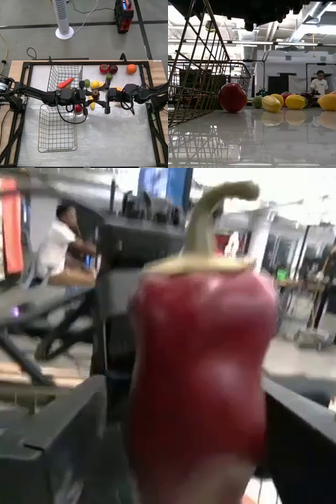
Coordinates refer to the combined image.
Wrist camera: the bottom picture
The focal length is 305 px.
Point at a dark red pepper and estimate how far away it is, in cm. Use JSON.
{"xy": [199, 355], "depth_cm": 7.7}
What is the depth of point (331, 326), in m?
4.25
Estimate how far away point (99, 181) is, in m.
4.37
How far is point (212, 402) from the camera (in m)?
0.08
